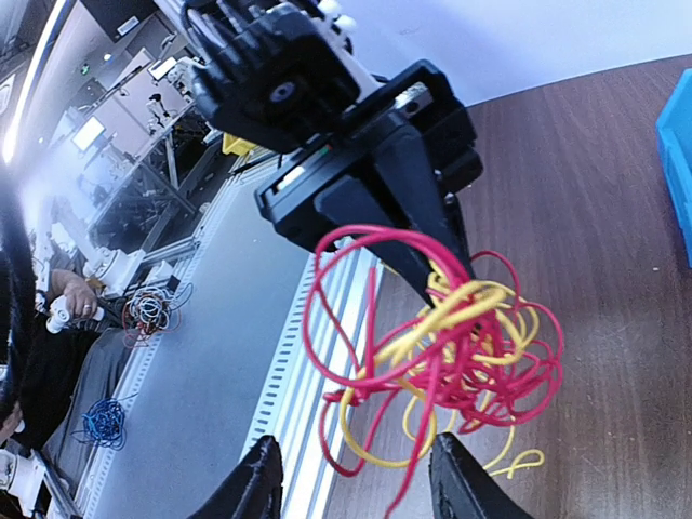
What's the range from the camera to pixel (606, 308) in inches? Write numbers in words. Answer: Ten inches
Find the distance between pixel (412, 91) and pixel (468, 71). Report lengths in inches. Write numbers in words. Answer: Twenty inches
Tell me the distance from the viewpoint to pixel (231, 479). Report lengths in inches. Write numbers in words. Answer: Three inches
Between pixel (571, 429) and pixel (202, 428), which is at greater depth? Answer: Pixel (202, 428)
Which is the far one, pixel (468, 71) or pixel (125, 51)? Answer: Pixel (125, 51)
